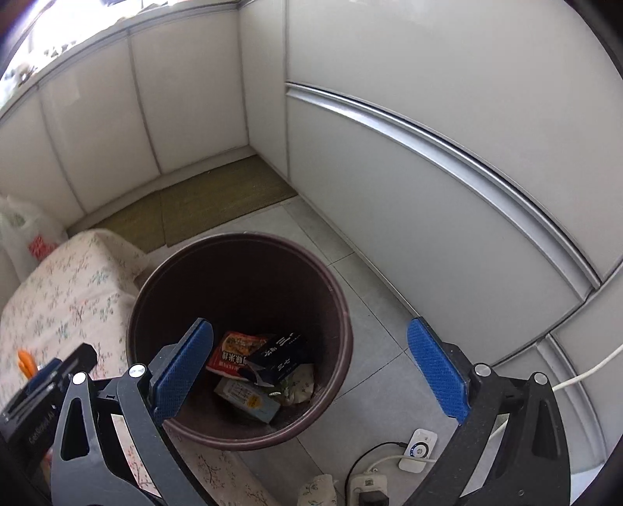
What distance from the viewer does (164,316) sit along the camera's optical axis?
27.4 cm

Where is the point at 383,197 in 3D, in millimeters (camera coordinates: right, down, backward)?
(128, -101, -409)

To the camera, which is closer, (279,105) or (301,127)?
(301,127)

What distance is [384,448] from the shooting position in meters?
0.339

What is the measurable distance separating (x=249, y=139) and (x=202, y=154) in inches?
8.48

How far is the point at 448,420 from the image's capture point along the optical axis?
363mm

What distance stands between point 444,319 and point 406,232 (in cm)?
17.7

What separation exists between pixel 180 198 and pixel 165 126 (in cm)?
30.5

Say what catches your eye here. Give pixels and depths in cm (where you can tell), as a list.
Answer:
- power strip [368,483]
- green mat [210,202]: 81.7 cm
- dark blue box [280,354]: 37.7 cm
- brown round bin [343,311]: 23.8 cm
- red packet [234,350]: 38.3 cm
- floral cloth [66,288]

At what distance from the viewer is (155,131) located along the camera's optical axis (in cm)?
68.2

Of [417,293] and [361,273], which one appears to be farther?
[361,273]

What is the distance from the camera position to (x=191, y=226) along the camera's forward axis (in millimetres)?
736

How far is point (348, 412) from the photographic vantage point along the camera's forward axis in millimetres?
400

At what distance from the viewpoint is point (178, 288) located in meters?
0.291

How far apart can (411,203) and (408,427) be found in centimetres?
43.9

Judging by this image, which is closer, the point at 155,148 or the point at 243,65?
the point at 243,65

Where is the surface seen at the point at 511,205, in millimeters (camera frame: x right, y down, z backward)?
(234, -57, -205)

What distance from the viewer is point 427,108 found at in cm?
24.9
